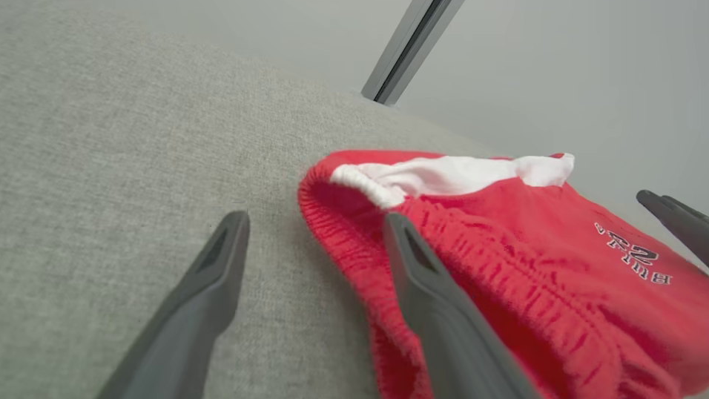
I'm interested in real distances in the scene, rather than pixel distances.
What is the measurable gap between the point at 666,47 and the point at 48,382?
0.859 metres

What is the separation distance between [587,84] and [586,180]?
251mm

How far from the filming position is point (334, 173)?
125mm

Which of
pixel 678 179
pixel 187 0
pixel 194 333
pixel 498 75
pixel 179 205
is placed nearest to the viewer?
pixel 194 333

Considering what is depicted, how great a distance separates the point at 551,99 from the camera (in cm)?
67.3

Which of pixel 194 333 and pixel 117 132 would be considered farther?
pixel 117 132

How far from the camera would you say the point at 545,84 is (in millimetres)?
650

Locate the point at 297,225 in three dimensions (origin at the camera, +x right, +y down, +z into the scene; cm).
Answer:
(-2.4, 1.1, 15.0)

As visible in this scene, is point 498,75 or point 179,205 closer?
point 179,205

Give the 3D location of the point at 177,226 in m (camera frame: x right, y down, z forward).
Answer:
(-0.062, 0.010, 0.123)

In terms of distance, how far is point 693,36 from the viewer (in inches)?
24.07

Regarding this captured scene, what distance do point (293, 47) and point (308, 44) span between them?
0.075ft

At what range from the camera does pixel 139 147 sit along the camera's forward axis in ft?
0.458

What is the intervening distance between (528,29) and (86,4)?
59.3cm

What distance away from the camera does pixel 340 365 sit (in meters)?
0.116

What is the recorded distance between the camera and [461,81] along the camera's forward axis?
0.631 metres

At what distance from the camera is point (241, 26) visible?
504mm

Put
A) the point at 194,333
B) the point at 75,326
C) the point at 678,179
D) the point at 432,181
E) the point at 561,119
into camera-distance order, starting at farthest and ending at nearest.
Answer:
1. the point at 678,179
2. the point at 561,119
3. the point at 432,181
4. the point at 75,326
5. the point at 194,333

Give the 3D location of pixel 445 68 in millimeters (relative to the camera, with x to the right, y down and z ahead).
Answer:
(150, -217, 611)

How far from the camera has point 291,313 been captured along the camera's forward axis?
0.121 m

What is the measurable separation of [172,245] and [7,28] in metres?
0.149

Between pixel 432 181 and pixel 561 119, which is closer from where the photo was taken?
pixel 432 181

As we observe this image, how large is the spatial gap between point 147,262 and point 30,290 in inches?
1.18
